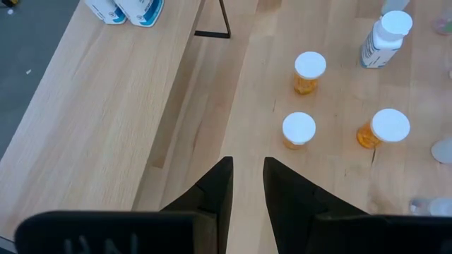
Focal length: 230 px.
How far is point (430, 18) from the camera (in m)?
0.401
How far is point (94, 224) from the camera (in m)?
0.035
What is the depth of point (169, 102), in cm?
27.5
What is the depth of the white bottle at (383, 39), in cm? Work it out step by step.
Physical size ≈ 4.6 cm
Endpoints: (371, 32), (399, 48)
Apparent size = √((399 - 371)² + (48 - 32)²) = 32 px
Depth = focal length × physical size / apparent size = 230 × 4.6 / 32 = 33.1 cm
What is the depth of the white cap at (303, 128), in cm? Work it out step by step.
Physical size ≈ 4.4 cm
Endpoints: (282, 128), (315, 128)
Apparent size = 315 - 282 = 33 px
Depth = focal length × physical size / apparent size = 230 × 4.4 / 33 = 30.7 cm
